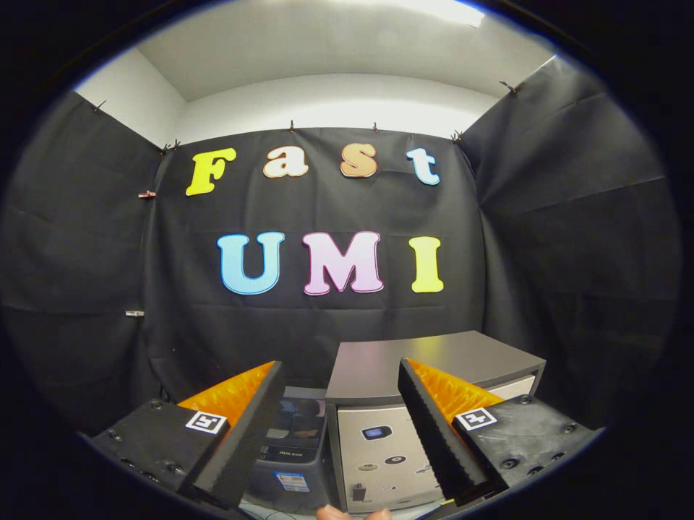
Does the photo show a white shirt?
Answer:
No
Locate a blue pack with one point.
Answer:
Blue pack not found
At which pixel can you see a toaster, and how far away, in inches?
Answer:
Toaster not found
